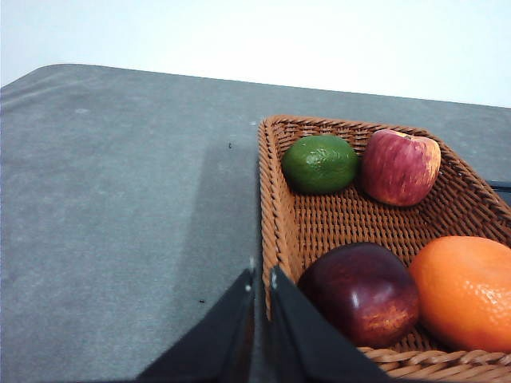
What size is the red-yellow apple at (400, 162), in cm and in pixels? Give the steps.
Actual size ≈ 6.7 cm
Edge pixels: (392, 204), (406, 134)
Apparent size = √((406 - 392)² + (204 - 134)²) = 71 px
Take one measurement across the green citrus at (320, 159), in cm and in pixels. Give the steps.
Actual size ≈ 5.7 cm
Edge pixels: (320, 135), (320, 193)
Apparent size = 193 - 135 = 58 px
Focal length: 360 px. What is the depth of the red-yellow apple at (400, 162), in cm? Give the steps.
Distance = focal length × actual size / apparent size = 360 × 6.7 / 71 = 34.0 cm
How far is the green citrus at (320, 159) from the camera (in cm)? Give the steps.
Distance = focal length × actual size / apparent size = 360 × 5.7 / 58 = 35.4 cm
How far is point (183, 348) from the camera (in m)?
0.078
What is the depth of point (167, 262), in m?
0.285
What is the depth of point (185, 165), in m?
0.414
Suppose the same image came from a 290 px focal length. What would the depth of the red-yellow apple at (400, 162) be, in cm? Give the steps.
Distance = focal length × actual size / apparent size = 290 × 6.7 / 71 = 27.4 cm
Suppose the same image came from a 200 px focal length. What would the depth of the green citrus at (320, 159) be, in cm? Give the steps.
Distance = focal length × actual size / apparent size = 200 × 5.7 / 58 = 19.7 cm
